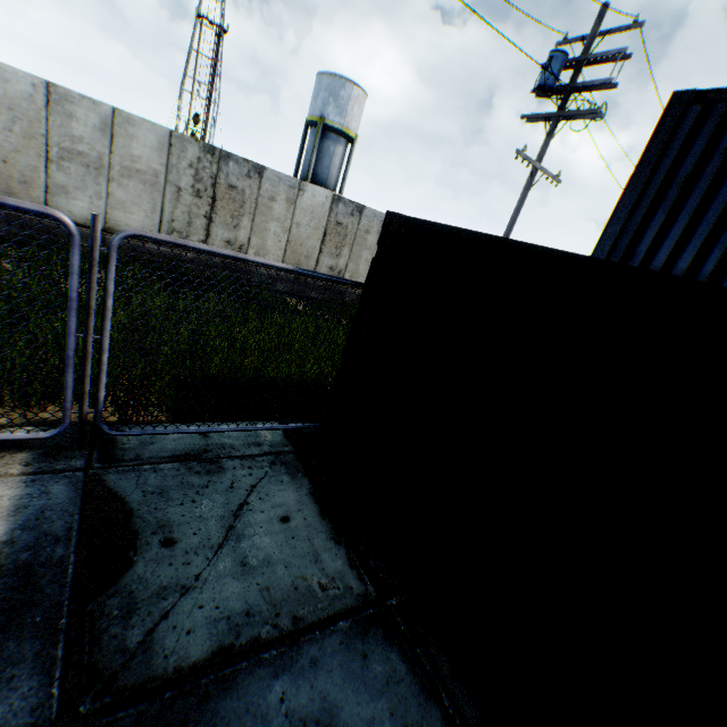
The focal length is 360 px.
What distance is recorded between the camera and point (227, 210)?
35.7 ft

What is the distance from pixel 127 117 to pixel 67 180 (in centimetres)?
212

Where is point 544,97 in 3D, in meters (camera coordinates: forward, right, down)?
(10.55, 5.26, -7.73)

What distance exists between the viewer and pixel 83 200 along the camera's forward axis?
30.1 feet

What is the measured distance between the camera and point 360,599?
300 centimetres

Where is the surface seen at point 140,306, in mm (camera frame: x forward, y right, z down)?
(6633, -4073, -1047)

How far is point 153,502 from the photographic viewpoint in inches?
127

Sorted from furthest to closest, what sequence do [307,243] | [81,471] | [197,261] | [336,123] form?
[336,123], [307,243], [197,261], [81,471]

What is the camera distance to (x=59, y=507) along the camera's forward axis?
9.58 ft

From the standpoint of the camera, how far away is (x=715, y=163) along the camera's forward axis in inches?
197

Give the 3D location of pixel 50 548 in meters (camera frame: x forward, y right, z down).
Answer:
(2.62, -2.25, 1.33)

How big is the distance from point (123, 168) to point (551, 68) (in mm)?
11388

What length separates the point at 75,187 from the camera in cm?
899

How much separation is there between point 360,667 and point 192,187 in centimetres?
1145

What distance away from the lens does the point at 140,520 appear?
3.03 metres

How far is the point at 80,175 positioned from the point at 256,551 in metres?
10.5

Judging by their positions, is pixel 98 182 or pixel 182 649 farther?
pixel 98 182

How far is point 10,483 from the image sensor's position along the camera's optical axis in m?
2.98

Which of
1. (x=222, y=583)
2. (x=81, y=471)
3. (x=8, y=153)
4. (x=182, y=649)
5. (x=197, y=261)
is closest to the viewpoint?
(x=182, y=649)

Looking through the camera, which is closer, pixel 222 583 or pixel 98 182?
pixel 222 583

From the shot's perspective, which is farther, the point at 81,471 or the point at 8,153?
the point at 8,153

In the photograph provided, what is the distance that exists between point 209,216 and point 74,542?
1009 centimetres

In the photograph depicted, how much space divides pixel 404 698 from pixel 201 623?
1.46 metres
